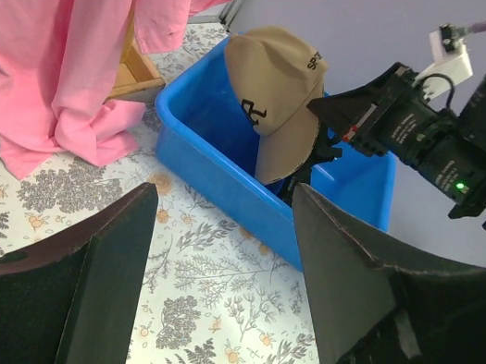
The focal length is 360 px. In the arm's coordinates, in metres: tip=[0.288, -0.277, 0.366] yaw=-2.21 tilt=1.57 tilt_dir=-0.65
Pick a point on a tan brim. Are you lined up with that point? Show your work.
Tan brim: pixel (284, 151)
Going straight down, the gripper lands at: (72, 344)
Gap right in the image: about 0.184 m
Gap up in the image: about 0.217 m
Image right, in the arm's axes = (cos(yaw), sin(yaw)) = (cos(-2.21), sin(-2.21)) = (-0.597, -0.803)
Image up, in the arm's axes = (-sin(yaw), cos(yaw)) = (0.803, -0.597)
Move = gap right * image right + gap up * image up = 0.184 * (-0.597, -0.803) + 0.217 * (0.803, -0.597) = (0.064, -0.277) m
Target = tip + move = (0.288, -0.277) + (0.064, -0.277) = (0.352, -0.554) m
Length of the move = sqrt(0.064^2 + (-0.277)^2) = 0.284 m
Lined up (within 0.02 m)? 0.284 >= 0.02, so no
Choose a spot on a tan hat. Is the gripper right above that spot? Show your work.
Tan hat: pixel (277, 70)
Going straight down, the gripper lands at: (72, 344)
Gap right in the image: about 0.144 m
Gap up in the image: about 0.303 m
Image right, in the arm's axes = (cos(yaw), sin(yaw)) = (cos(-2.21), sin(-2.21)) = (-0.597, -0.803)
Image up, in the arm's axes = (-sin(yaw), cos(yaw)) = (0.803, -0.597)
Move = gap right * image right + gap up * image up = 0.144 * (-0.597, -0.803) + 0.303 * (0.803, -0.597) = (0.157, -0.297) m
Target = tip + move = (0.288, -0.277) + (0.157, -0.297) = (0.445, -0.574) m
Length of the move = sqrt(0.157^2 + (-0.297)^2) = 0.336 m
Lined up (within 0.02 m)? 0.336 >= 0.02, so no
